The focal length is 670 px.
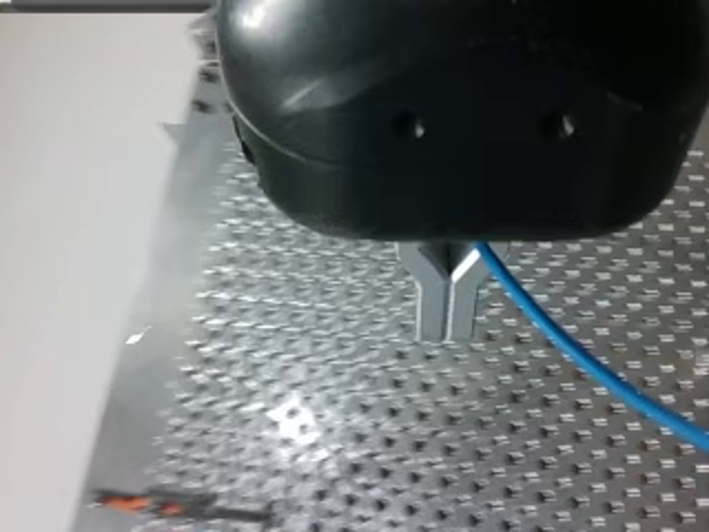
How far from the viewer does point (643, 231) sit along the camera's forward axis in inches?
18.13

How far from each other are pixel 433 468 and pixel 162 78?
426 mm

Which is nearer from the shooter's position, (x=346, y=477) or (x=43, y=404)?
(x=346, y=477)

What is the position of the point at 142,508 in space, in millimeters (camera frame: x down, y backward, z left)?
(166, -465, 144)

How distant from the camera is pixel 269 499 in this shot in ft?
1.464

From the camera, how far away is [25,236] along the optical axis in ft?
1.931

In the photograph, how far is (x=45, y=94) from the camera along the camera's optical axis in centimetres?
65.3

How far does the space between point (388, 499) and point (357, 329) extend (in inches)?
4.64

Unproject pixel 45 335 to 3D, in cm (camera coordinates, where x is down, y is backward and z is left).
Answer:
(5.5, -54.3, 24.2)

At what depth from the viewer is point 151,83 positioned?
0.631 meters

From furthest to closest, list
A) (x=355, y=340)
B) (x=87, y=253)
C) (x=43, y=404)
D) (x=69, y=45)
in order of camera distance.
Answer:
(x=69, y=45), (x=87, y=253), (x=43, y=404), (x=355, y=340)

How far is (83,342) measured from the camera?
53.2cm

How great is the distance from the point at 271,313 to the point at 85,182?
0.226m

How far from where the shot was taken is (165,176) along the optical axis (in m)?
0.577

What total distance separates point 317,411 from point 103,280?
0.216 metres

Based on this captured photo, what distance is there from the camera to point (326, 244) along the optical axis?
20.07 inches

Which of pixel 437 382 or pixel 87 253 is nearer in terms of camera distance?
pixel 437 382

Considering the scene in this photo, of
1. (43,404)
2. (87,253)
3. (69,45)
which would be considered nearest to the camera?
(43,404)

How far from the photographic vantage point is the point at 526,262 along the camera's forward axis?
1.540ft

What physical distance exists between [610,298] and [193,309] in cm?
30.0

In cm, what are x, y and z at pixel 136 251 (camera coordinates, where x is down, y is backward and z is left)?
(-1.1, -55.4, 17.5)

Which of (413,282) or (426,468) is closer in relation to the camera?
(426,468)

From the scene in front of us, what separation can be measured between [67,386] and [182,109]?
25.4 cm
